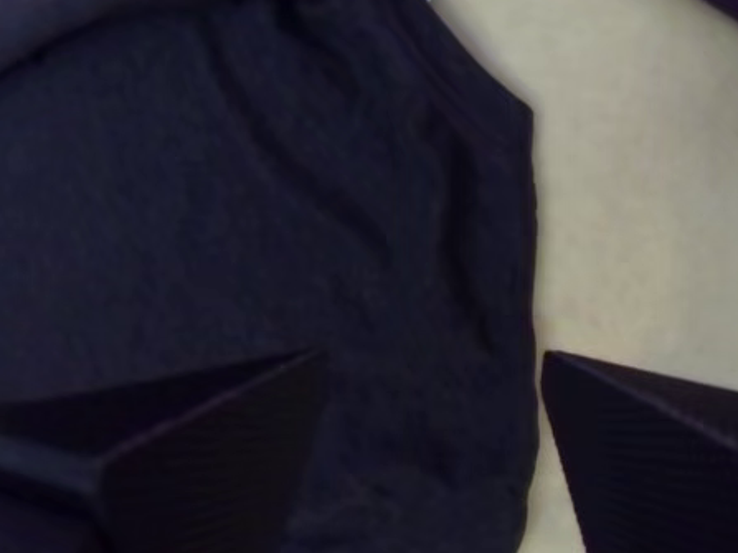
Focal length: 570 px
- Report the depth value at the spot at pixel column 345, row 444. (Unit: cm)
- I'd estimate 23.5 centimeters.
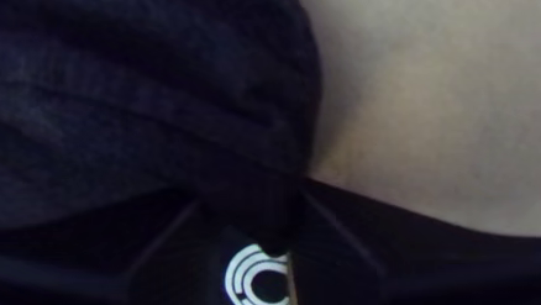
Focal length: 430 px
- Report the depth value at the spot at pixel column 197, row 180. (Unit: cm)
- I'd estimate 9.5 centimeters.
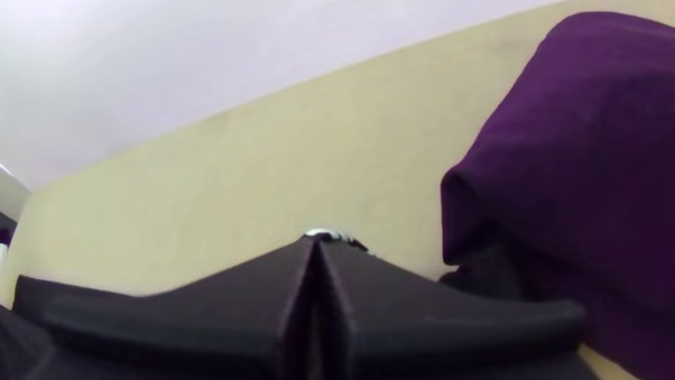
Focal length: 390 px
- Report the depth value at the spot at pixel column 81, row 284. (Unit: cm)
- I'd estimate 37.6 centimeters.
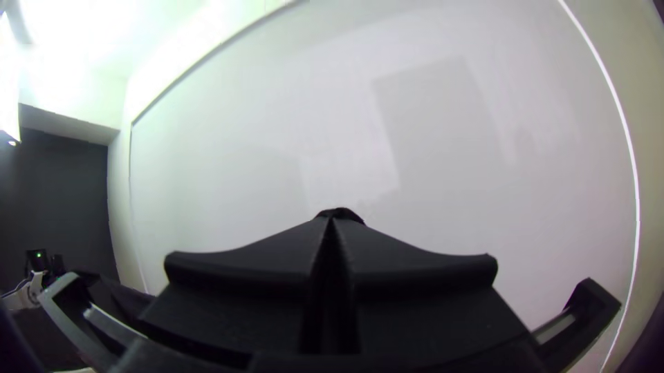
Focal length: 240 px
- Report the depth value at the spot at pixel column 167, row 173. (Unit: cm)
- I'd estimate 73.5 centimeters.
